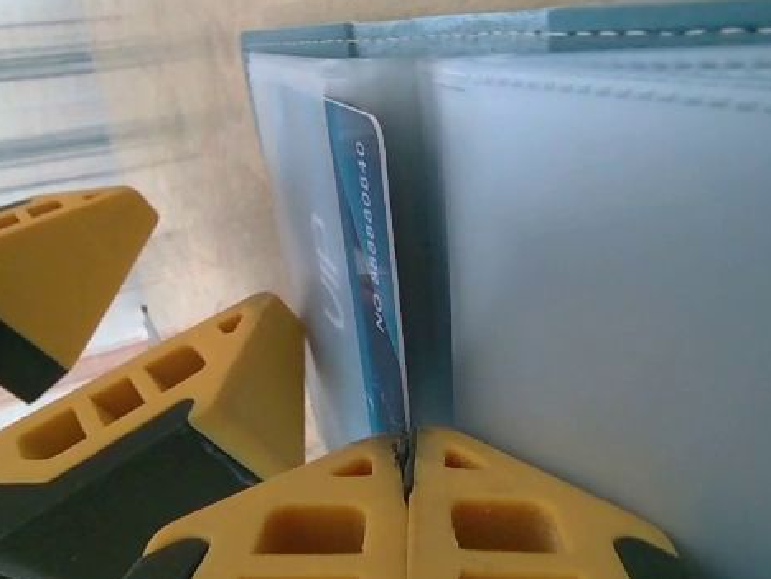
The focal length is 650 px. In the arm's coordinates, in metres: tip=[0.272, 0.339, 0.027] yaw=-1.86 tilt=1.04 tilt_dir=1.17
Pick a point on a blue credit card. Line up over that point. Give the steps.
Blue credit card: pixel (363, 282)
Where the gripper would land: (481, 434)
Error right in the picture ≈ -0.024 m
Error up in the picture ≈ 0.017 m
Picture right, in the arm's axes = (cos(yaw), sin(yaw)) = (cos(-1.86), sin(-1.86)) = (-0.285, -0.958)
Picture up, in the arm's axes = (-sin(yaw), cos(yaw)) = (0.958, -0.285)
Move = error right × picture right + error up × picture up = -0.024 × (-0.285, -0.958) + 0.017 × (0.958, -0.285) = (0.023, 0.018) m
New position = tip + move = (0.272, 0.339) + (0.023, 0.018) = (0.295, 0.357) m
Length of the move = √(0.023² + 0.018²) = 0.029 m
Lined up before the move (within 0.02 m)? 0.029 ≥ 0.02, so no
